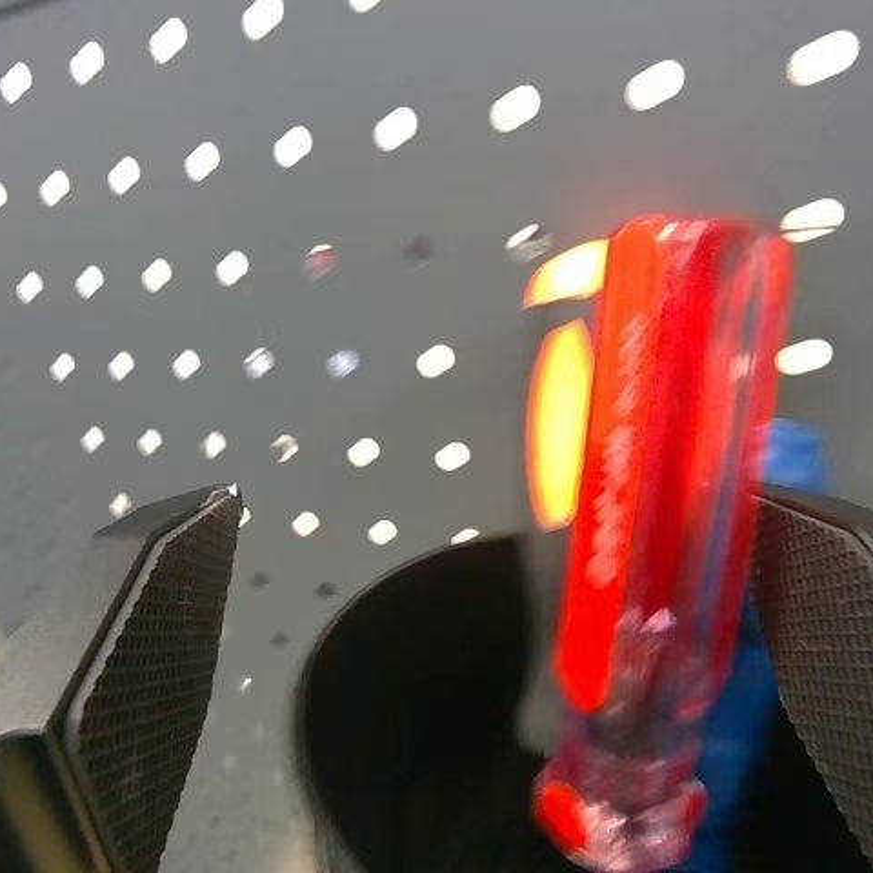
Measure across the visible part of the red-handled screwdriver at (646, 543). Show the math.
Physical span ≈ 2.2 cm
Endpoints: (570, 533), (750, 557)
Span in pixels = sqrt((750 - 570)^2 + (557 - 533)^2) = 182 px
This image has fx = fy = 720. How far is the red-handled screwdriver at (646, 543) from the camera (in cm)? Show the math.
Depth = focal length * physical span / span in pixels = 720 * 2.2 / 182 = 8.7 cm
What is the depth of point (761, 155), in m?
0.115
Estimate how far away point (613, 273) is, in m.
0.089
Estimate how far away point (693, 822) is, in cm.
9.8
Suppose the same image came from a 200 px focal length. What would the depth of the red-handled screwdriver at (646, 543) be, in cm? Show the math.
Depth = focal length * physical span / span in pixels = 200 * 2.2 / 182 = 2.4 cm
